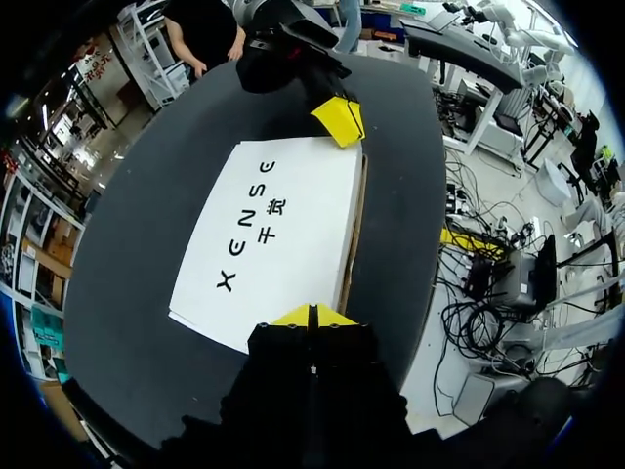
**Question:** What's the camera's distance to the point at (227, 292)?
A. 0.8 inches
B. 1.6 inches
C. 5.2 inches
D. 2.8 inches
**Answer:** C

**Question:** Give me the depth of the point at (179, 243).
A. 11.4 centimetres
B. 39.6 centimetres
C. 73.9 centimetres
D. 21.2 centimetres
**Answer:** D

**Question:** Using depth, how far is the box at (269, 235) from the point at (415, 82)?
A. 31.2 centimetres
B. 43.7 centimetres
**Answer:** B

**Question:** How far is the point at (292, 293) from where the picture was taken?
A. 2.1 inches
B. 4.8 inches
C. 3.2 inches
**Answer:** B

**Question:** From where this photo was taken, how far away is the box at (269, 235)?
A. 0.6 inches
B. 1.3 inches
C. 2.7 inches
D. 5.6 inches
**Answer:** D

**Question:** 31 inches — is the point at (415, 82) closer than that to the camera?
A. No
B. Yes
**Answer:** B

